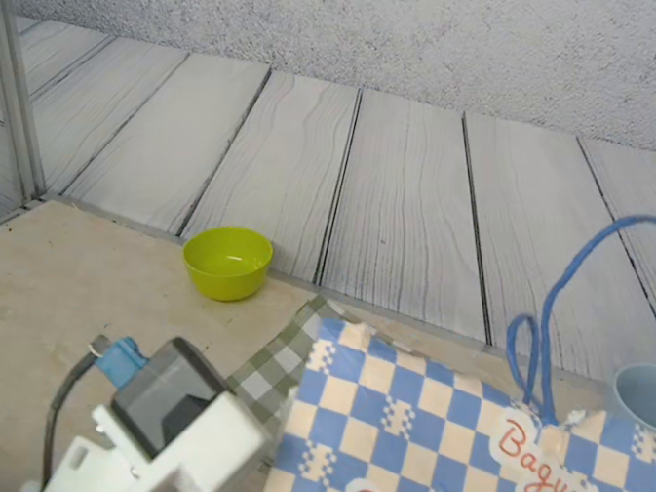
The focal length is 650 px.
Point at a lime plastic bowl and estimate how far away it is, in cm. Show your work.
Location: (227, 257)
Edges: (185, 264), (269, 264)
Span in pixels = 269 − 185 = 84 px
Real span ≈ 10.1 cm
Depth = focal length × real span / span in pixels = 650 × 10.1 / 84 = 78.2 cm
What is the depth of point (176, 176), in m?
0.884
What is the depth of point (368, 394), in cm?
25.0
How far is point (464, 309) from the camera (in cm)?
74.6
